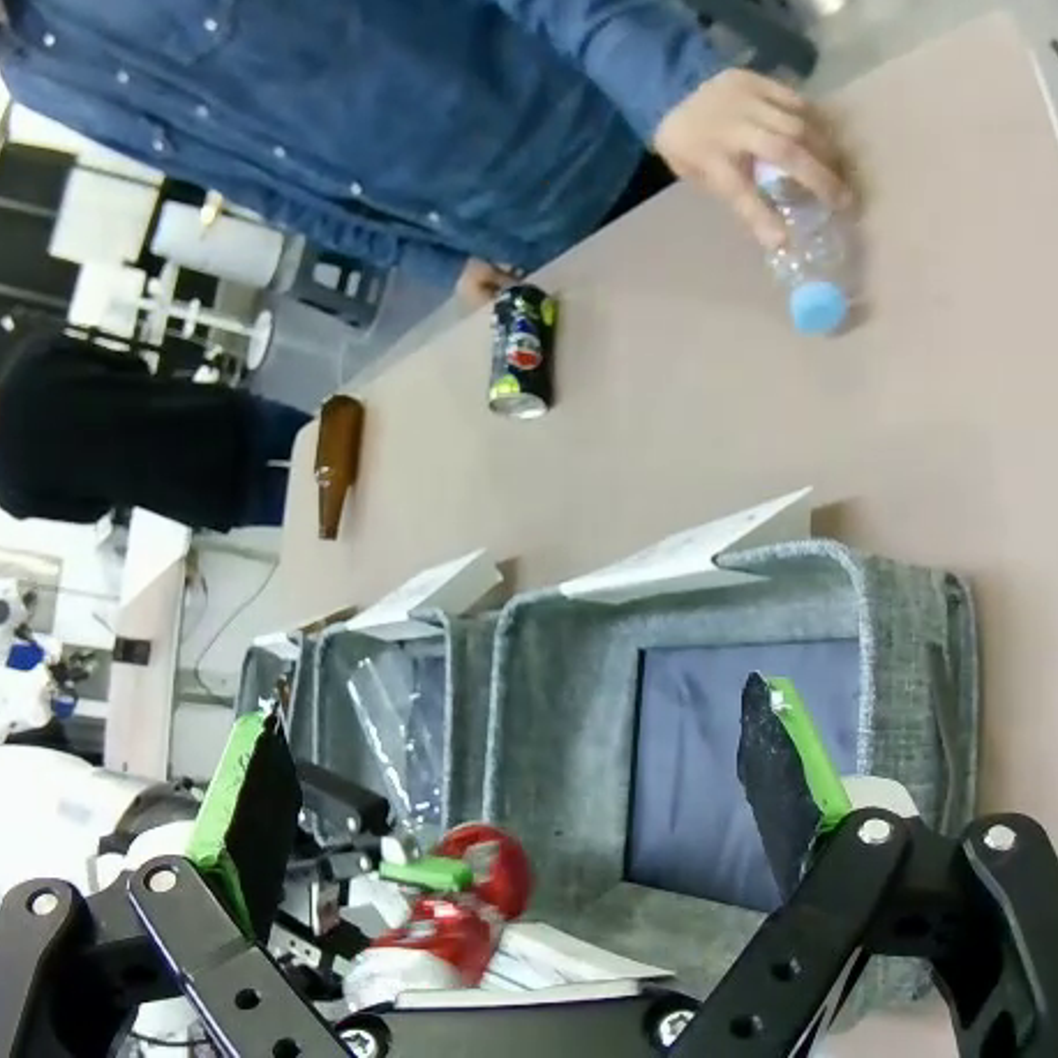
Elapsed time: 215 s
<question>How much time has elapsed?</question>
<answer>The elapsed time is 215 seconds.</answer>
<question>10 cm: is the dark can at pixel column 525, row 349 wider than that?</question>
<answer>No</answer>
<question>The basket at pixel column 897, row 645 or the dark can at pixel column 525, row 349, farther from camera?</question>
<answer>The dark can</answer>
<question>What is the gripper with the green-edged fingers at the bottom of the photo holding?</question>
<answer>Its fingers are open and it isn't holding anything.</answer>
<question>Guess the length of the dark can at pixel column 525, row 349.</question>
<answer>11.8 cm</answer>
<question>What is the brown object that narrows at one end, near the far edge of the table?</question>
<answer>A brown bottle.</answer>
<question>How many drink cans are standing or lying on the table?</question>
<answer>There is one drink can on the table.</answer>
